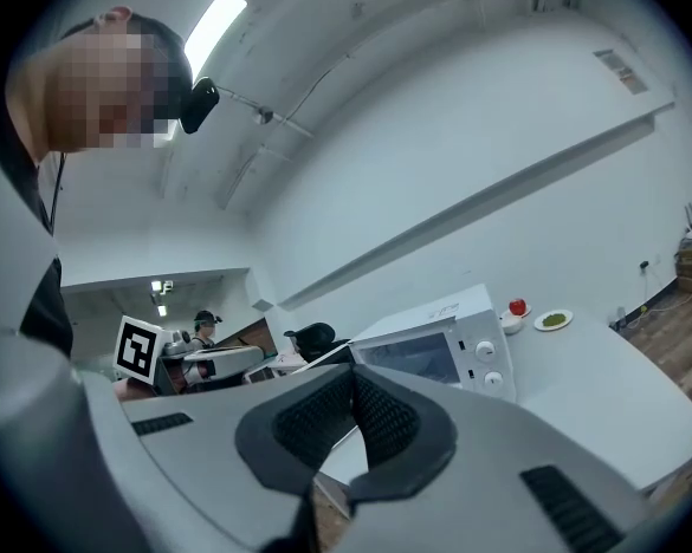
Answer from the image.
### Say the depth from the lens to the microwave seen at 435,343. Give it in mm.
636

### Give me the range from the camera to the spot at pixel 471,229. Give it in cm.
117.1

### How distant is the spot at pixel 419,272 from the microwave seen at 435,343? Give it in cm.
91.3

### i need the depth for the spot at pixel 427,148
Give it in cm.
115.3

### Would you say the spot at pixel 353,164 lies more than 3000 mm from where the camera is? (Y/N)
N

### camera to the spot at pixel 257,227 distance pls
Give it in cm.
259.1

